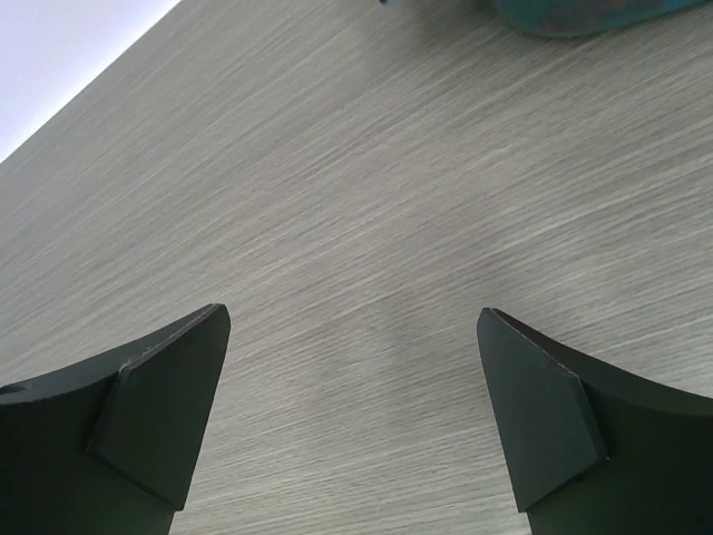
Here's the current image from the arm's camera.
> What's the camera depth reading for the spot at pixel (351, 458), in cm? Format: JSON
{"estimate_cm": 24.4}
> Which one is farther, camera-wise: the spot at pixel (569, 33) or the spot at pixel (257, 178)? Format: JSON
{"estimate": "spot at pixel (257, 178)"}
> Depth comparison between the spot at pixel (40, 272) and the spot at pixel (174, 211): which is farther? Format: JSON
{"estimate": "spot at pixel (40, 272)"}
